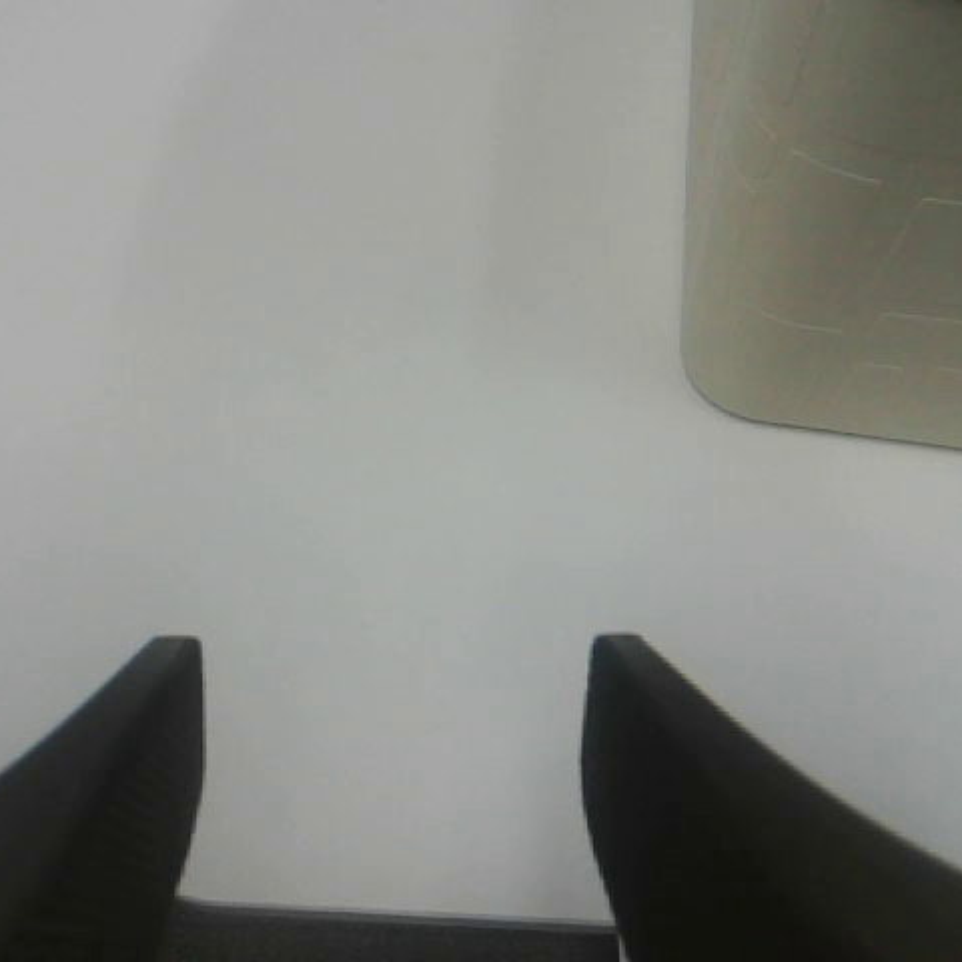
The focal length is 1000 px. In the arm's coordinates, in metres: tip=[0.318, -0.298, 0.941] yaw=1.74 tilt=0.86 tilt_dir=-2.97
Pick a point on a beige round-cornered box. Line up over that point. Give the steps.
Beige round-cornered box: at (854, 221)
Going straight down, the gripper lands at: (380, 875)
Error right in the image ≈ 0.130 m
Error up in the image ≈ 0.157 m
Image right, in the arm's axes = (cos(yaw), sin(yaw)) = (cos(1.74), sin(1.74)) = (-0.168, 0.986)
Image up, in the arm's axes = (-sin(yaw), cos(yaw)) = (-0.986, -0.168)
Move = error right × image right + error up × image up = 0.130 × (-0.168, 0.986) + 0.157 × (-0.986, -0.168) = (-0.177, 0.102) m
New position = tip + move = (0.318, -0.298) + (-0.177, 0.102) = (0.141, -0.196) m
Length of the move = √((-0.177)² + 0.102²) = 0.204 m
Lined up already (within 0.02 m)? 0.204 ≥ 0.02, so no
